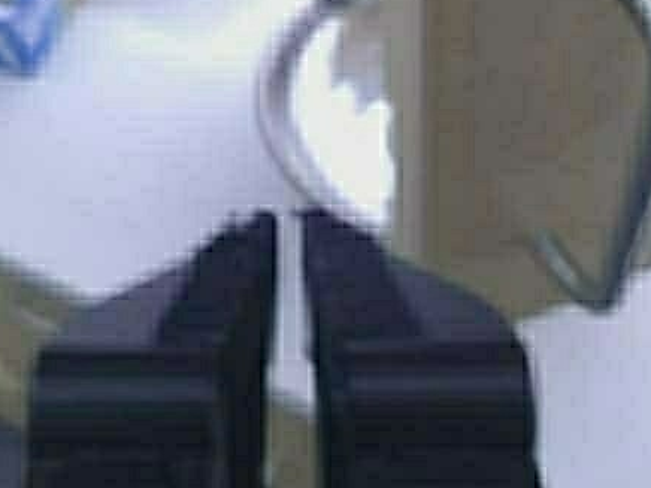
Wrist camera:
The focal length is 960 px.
[request] how far away is point (339, 21) from point (57, 82)
I need it in centimetres. Return JSON.
[reply] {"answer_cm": 22.4}
[request] Point (64, 161) — depth? I need it in centimetres. Return JSON.
[reply] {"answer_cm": 69.8}
[request] Guess how far point (339, 21) is from the lens. I need it in centimetres. Return JSON.
[reply] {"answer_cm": 74.1}
[request] the camera and point (126, 148) less than 200 centimetres apart? Return JSON.
[reply] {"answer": true}
[request] what depth is point (35, 21) at
I need it in centimetres. Return JSON.
[reply] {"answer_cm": 72.9}
[request] Tell me the distance from the viewpoint to point (184, 158). I need it in centimetres. Return JSON.
[reply] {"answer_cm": 69.3}
